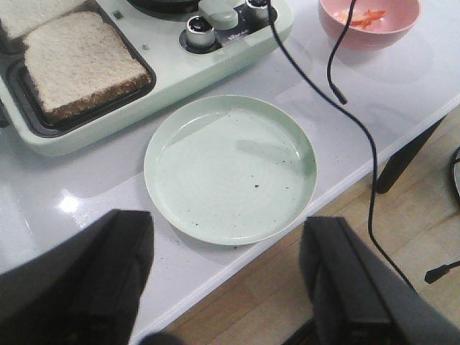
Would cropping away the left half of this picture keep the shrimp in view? yes
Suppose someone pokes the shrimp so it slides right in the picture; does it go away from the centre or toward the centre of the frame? away from the centre
